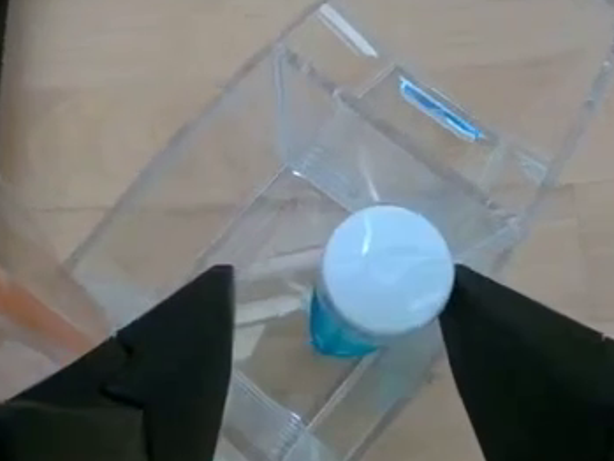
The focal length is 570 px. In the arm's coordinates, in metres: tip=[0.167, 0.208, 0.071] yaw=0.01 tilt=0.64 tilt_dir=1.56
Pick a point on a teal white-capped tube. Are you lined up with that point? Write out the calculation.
Teal white-capped tube: at (382, 275)
Spot straight below the gripper: (335, 284)
Offset right in the picture ~ 0.005 m
Offset up in the picture ~ -0.001 m
Picture right, in the arm's axes = (cos(yaw), sin(yaw)) = (cos(0.01), sin(0.01)) = (1.000, 0.010)
Picture up, in the arm's axes = (-sin(yaw), cos(yaw)) = (-0.010, 1.000)
Move = offset right * picture right + offset up * picture up = 0.005 * (1.000, 0.010) + (-0.001) * (-0.010, 1.000) = (0.005, -0.001) m
New position = tip + move = (0.167, 0.208) + (0.005, -0.001) = (0.172, 0.207) m
Length of the move = sqrt(0.005**2 + (-0.001)**2) = 0.005 m
Lined up (within 0.02 m)? 0.005 < 0.02, so yes
